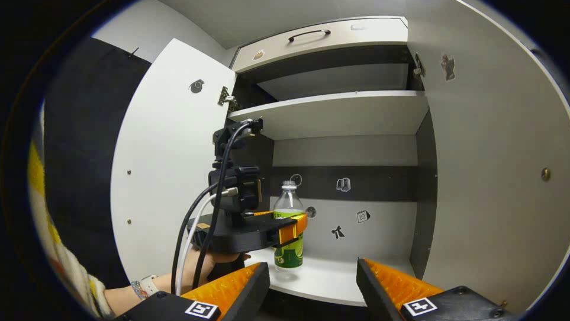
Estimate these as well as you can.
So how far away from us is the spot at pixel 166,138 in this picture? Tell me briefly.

From where the picture was taken, the spot at pixel 166,138 is about 0.322m away.

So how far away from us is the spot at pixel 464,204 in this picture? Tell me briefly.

From where the picture was taken, the spot at pixel 464,204 is about 0.125m away.

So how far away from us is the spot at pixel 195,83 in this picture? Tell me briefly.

From where the picture was taken, the spot at pixel 195,83 is about 0.372m away.

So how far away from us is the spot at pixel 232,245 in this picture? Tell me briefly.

From where the picture was taken, the spot at pixel 232,245 is about 0.187m away.

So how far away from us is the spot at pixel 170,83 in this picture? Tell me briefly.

From where the picture was taken, the spot at pixel 170,83 is about 0.317m away.

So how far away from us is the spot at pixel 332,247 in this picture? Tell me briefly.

From where the picture was taken, the spot at pixel 332,247 is about 0.490m away.

